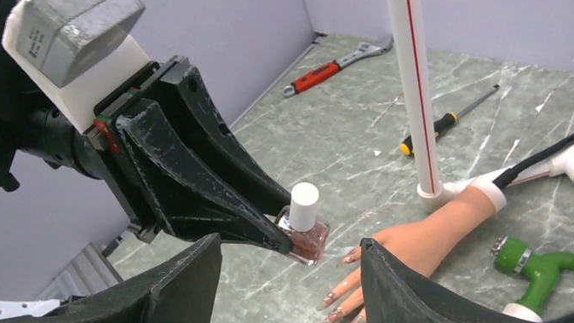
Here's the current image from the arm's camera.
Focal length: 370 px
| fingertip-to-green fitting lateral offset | Right 24.8 cm |
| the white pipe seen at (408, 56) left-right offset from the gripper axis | Right 9.7 cm |
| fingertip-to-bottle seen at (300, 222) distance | 7.1 cm |
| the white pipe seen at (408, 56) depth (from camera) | 32.2 cm |
